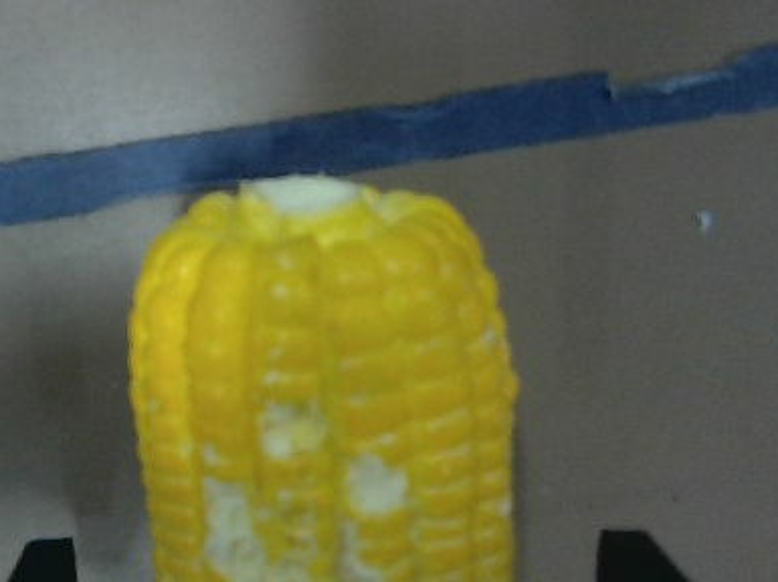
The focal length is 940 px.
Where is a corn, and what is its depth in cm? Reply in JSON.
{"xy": [326, 382], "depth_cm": 10.5}
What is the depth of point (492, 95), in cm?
14.6
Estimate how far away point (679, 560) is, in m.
0.166
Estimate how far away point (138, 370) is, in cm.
12.1
